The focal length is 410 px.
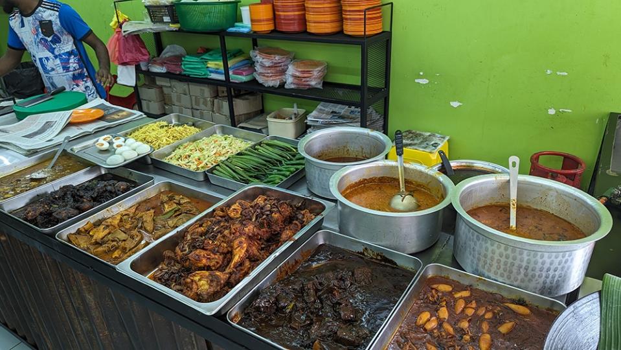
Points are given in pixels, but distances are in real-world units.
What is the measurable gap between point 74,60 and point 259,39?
1.85m

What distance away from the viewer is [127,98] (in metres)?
5.81

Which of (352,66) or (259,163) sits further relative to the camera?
(352,66)

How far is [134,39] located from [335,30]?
8.10ft

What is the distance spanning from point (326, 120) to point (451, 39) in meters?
1.29

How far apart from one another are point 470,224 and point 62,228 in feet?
5.80

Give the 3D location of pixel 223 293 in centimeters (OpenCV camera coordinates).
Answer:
(-31, 42, 145)

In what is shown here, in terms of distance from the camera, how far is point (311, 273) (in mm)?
1553

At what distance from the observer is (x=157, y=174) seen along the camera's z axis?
248 centimetres

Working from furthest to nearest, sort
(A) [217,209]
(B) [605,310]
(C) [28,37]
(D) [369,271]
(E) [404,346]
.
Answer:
(C) [28,37] → (A) [217,209] → (D) [369,271] → (E) [404,346] → (B) [605,310]

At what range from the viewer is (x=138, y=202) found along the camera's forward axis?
7.11 ft

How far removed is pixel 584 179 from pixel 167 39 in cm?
471

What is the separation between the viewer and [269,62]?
391 cm

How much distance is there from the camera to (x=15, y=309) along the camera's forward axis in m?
2.69

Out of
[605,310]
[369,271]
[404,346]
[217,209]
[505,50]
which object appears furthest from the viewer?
[505,50]

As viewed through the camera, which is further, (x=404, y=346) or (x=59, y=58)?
(x=59, y=58)

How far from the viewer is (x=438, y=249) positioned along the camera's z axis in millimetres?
1634

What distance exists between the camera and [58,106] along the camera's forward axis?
10.4 ft

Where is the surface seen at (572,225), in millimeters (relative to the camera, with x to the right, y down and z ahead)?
(942, 183, 1469)

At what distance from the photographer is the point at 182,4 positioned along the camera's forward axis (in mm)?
3852

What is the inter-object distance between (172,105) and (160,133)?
226cm

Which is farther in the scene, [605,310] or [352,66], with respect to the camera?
[352,66]

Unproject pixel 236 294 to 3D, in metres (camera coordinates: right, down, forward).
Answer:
(-0.25, 0.41, 1.39)
